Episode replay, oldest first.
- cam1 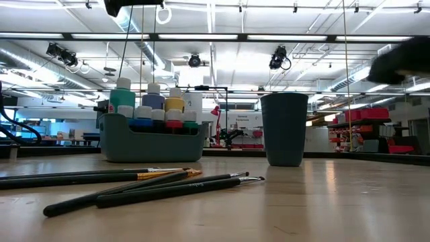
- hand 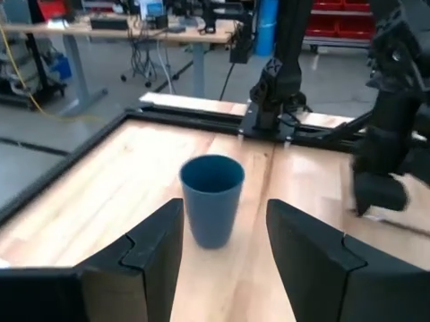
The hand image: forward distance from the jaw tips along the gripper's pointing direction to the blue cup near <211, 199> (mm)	228
